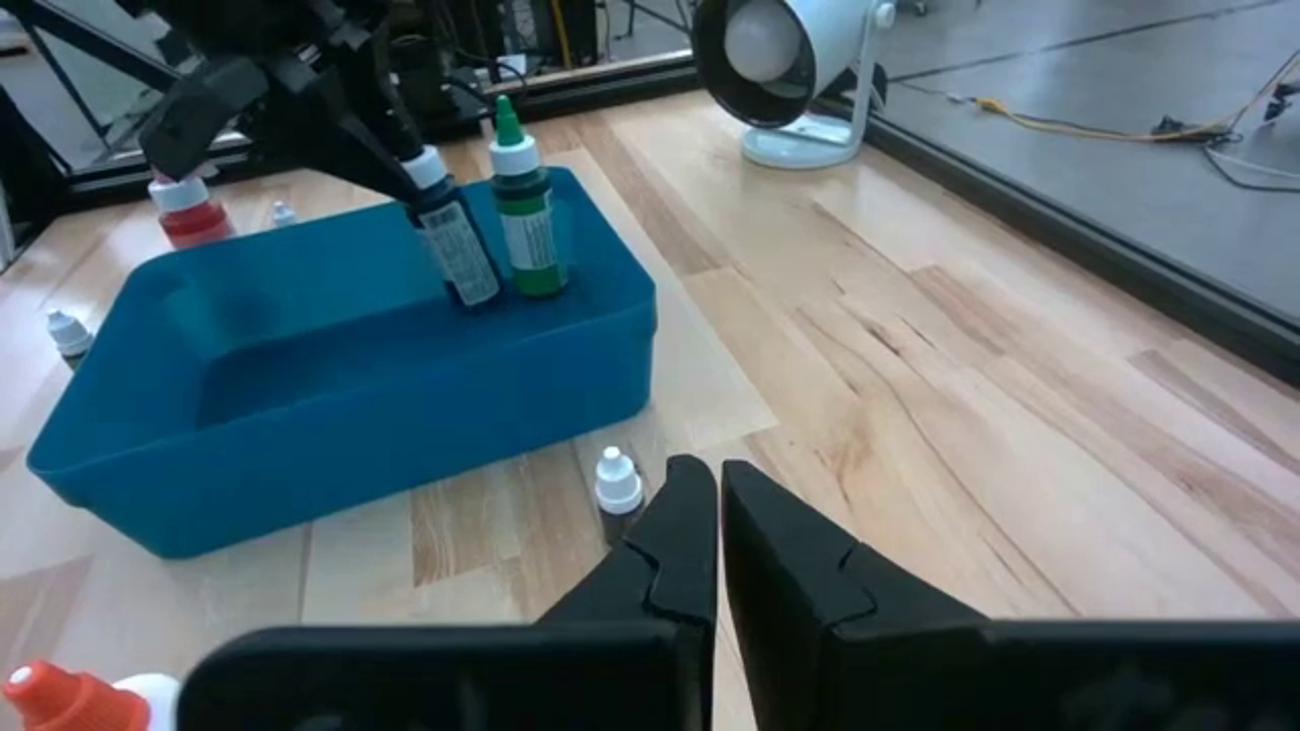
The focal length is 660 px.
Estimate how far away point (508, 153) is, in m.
0.367
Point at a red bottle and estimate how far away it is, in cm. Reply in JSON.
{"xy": [196, 222], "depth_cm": 39.3}
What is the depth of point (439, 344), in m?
0.398
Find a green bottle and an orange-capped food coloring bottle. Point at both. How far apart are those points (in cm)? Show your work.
Green bottle: at (521, 181), depth: about 37.6 cm
Orange-capped food coloring bottle: at (51, 691), depth: about 11.5 cm
Gap across the image: about 16.6 cm
Depth gap = 37.6 - 11.5 = 26.1 cm
Straight-line distance = sqrt(gap across the image^2 + depth gap^2) = sqrt(16.6^2 + 26.1^2) = 30.9 cm
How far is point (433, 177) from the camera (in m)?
0.361
